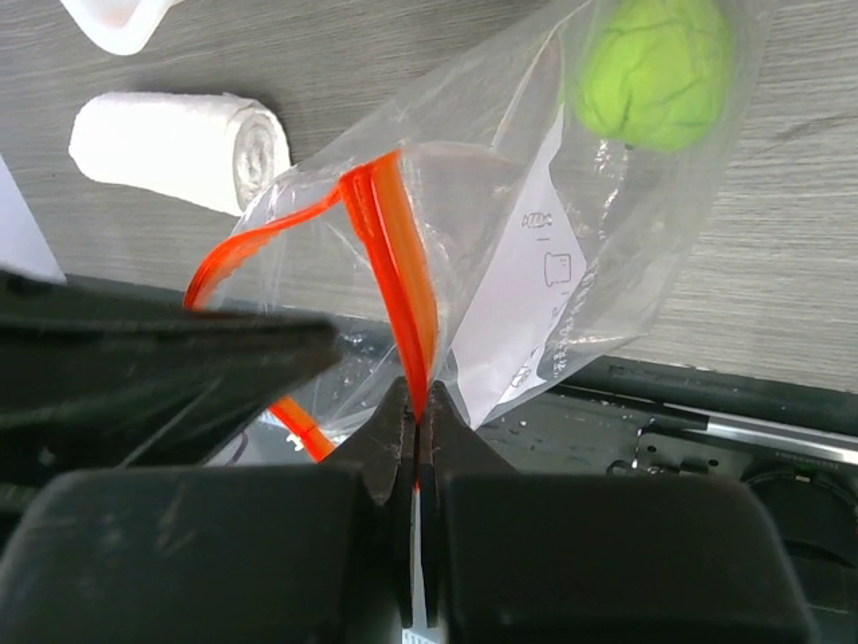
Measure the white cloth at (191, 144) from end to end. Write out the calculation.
True span ≈ 18.0 cm
Opposite edges: (77, 116), (287, 168)
Apparent span = √((287 − 77)² + (168 − 116)²) = 216 px
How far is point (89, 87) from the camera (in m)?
0.489
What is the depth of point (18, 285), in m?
0.127
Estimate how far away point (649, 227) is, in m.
0.308
